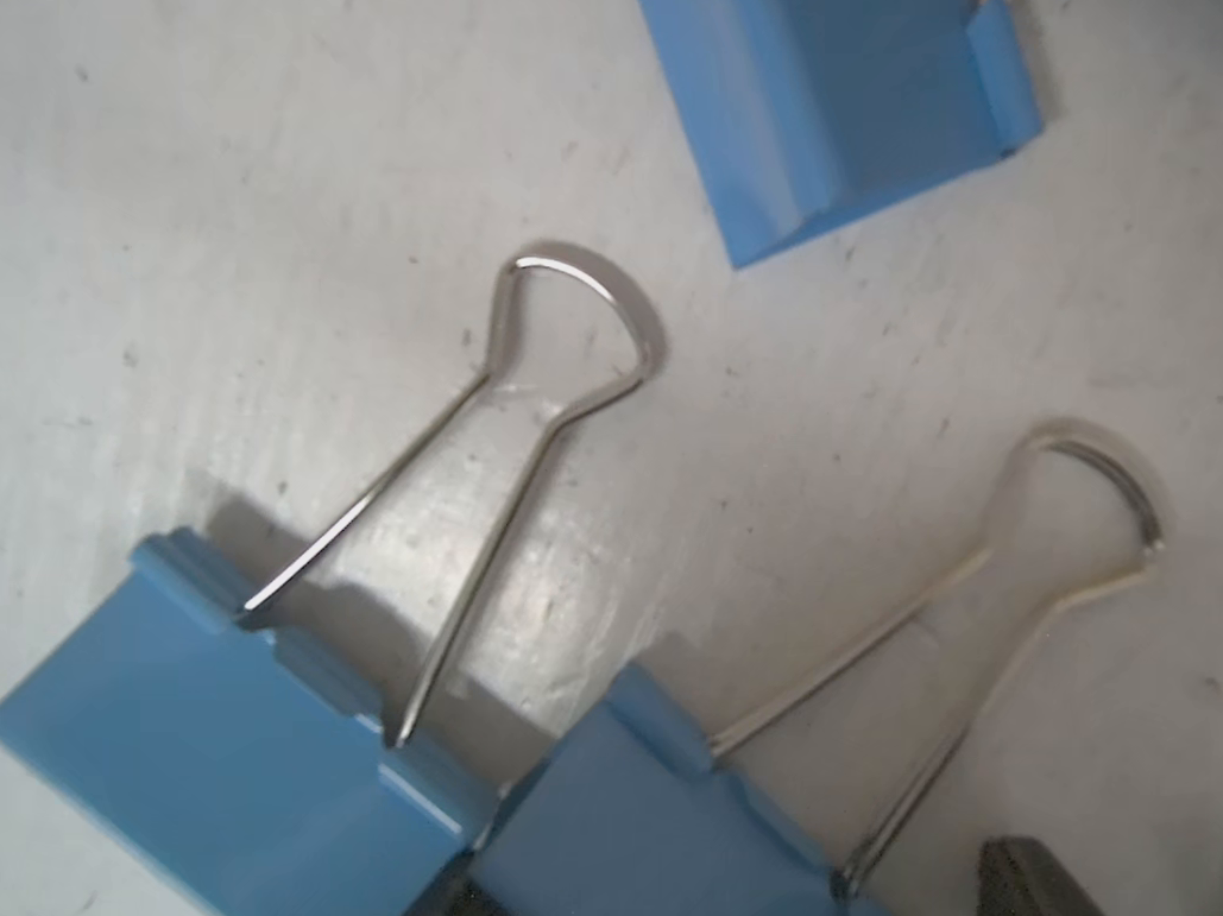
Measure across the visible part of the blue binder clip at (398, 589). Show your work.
Real span ≈ 8.0 cm
Endpoints: (153, 866), (648, 309)
Apparent span = √((648 - 153)² + (866 - 309)²) = 745 px
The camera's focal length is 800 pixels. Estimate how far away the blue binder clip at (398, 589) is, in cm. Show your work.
Depth = focal length × real span / apparent span = 800 × 8.0 / 745 = 8.6 cm
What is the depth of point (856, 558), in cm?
9.1
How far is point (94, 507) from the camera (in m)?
0.10
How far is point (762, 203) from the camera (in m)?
0.07
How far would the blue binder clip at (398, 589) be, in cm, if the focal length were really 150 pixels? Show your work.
Depth = focal length × real span / apparent span = 150 × 8.0 / 745 = 1.6 cm
